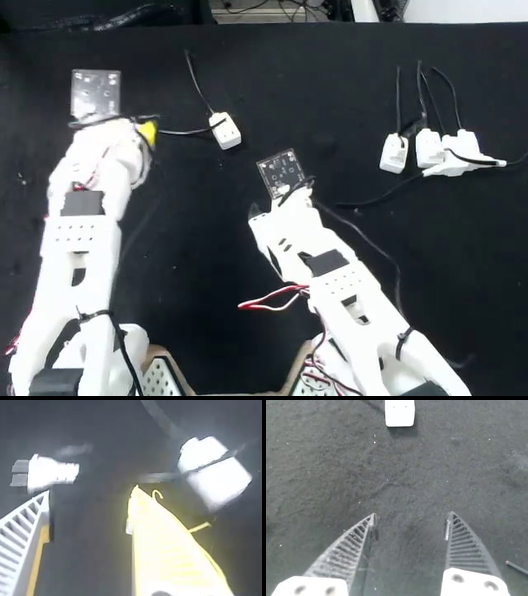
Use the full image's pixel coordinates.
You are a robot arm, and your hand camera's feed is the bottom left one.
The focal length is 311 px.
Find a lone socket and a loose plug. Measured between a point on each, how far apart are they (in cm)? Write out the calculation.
Lone socket: pixel (214, 471), depth ≈ 27.5 cm
Loose plug: pixel (46, 472), depth ≈ 28.6 cm
Difference across the image ≈ 14.9 cm
Depth difference = 28.6 − 27.5 = 1.1 cm
Straight-line distance = √(difference across the image² + depth difference²) = √(14.9² + 1.1²) = 14.9 cm
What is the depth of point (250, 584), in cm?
22.4
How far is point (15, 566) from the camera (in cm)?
9.1
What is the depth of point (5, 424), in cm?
32.1
